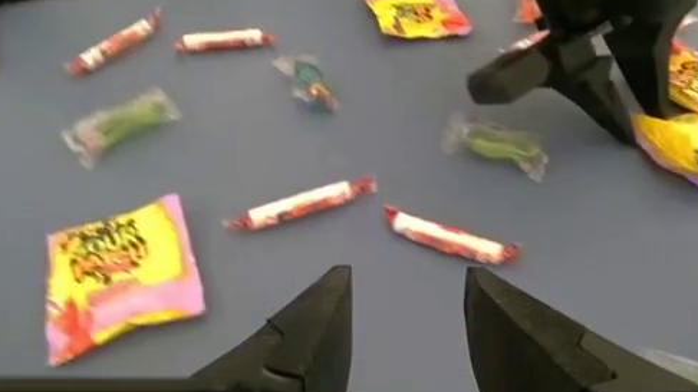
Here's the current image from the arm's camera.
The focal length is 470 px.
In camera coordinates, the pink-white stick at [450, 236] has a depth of 10.3in.
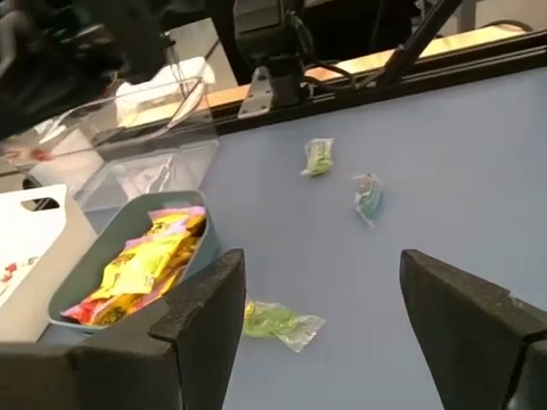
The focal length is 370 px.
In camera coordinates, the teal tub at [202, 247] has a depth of 13.5in.
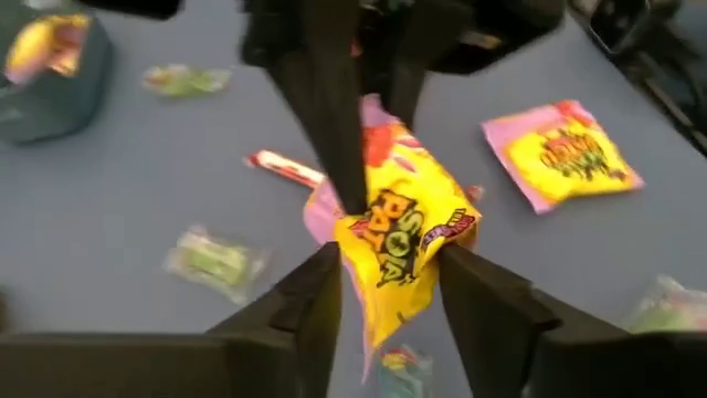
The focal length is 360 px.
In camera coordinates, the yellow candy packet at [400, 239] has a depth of 4.7in.
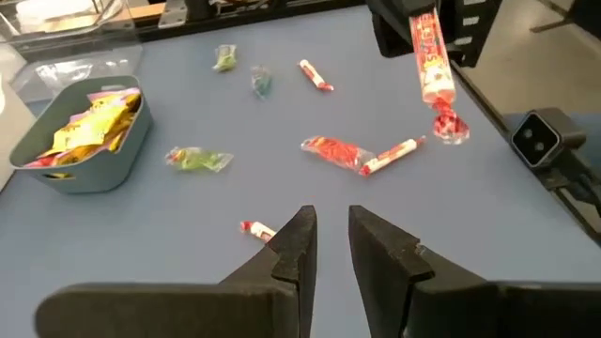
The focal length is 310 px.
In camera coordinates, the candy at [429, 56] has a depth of 4.8in.
